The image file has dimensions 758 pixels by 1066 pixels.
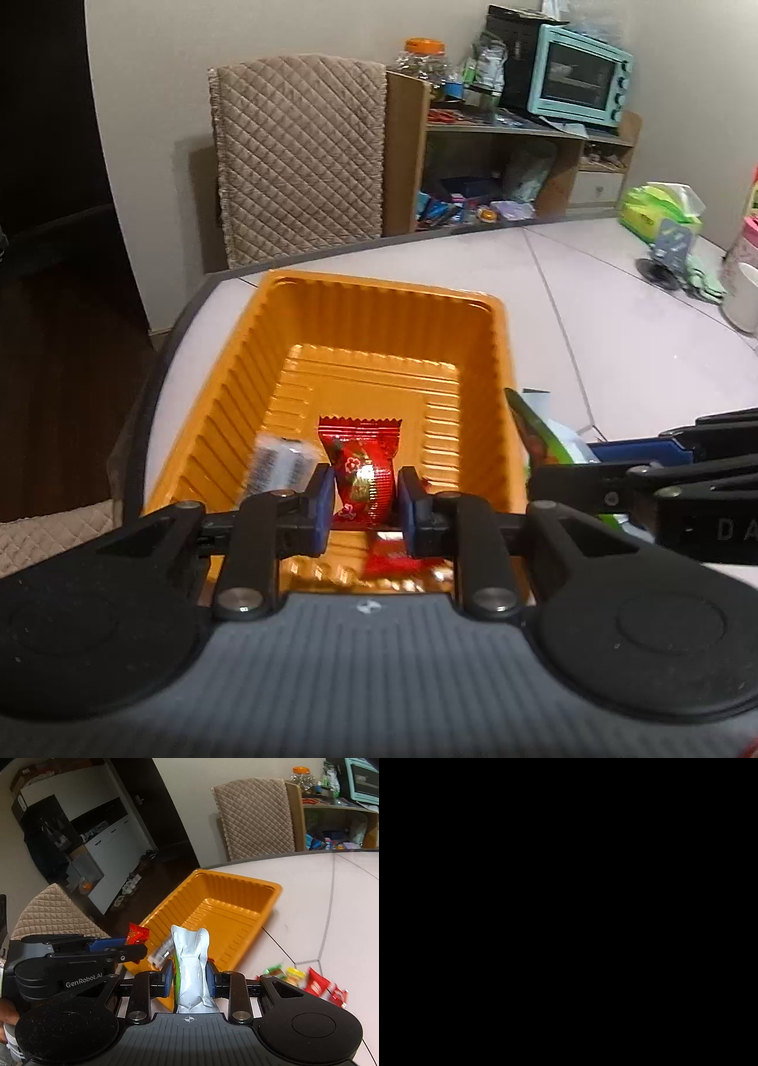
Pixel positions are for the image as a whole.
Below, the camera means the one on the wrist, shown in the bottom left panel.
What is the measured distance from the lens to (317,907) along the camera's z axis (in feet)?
0.973

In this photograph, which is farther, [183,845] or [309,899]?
[183,845]

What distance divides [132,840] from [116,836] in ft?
1.114

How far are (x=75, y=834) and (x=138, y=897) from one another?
1.162 meters

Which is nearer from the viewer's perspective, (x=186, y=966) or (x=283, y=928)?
(x=186, y=966)

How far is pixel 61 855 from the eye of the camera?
5.133ft

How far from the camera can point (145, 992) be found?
73mm

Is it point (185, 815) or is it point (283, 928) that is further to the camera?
point (185, 815)

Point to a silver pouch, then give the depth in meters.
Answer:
(192, 962), 0.138 meters

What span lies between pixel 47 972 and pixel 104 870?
226.7 centimetres

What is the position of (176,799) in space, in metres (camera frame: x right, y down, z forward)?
(-0.091, -0.870, 1.051)

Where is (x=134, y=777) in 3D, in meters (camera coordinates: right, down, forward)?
(-0.860, -2.286, 2.018)

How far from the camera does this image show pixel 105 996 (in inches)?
2.58

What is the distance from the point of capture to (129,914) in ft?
6.354

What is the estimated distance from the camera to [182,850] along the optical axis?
2561 millimetres

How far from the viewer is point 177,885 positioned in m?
1.975

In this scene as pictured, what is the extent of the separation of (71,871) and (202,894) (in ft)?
6.610

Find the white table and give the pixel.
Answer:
[343,909]

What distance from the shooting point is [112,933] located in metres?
1.830
